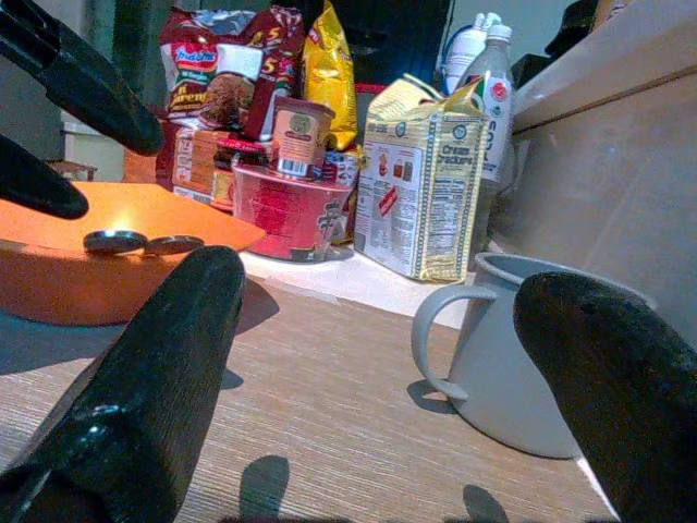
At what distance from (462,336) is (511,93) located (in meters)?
0.396

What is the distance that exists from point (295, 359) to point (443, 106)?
12.06 inches

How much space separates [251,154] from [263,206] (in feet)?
0.420

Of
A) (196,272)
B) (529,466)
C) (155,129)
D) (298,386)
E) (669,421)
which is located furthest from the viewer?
(298,386)

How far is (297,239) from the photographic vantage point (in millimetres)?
448

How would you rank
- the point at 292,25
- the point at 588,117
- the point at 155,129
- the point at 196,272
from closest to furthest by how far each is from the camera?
the point at 196,272 < the point at 155,129 < the point at 588,117 < the point at 292,25

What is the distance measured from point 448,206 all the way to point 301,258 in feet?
0.546

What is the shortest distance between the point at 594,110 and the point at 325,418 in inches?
13.33

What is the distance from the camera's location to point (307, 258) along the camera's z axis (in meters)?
0.463

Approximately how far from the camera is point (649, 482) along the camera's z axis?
0.067 meters

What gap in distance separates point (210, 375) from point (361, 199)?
484mm

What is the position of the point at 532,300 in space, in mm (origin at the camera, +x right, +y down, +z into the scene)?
(40, 10, 97)

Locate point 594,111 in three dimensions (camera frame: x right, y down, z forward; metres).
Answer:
(0.205, -0.121, 0.369)

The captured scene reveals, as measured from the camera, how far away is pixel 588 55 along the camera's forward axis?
0.311 metres

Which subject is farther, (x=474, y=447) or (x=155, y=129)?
(x=474, y=447)

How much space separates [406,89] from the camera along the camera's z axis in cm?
53.9

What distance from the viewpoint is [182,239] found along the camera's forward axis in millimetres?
167

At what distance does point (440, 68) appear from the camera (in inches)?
27.15

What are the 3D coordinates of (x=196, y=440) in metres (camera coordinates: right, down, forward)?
(-0.025, 0.030, 0.071)

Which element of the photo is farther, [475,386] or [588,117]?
[588,117]

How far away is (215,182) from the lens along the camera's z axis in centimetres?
54.0

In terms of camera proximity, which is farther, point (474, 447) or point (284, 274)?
point (284, 274)

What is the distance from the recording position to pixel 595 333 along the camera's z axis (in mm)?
77
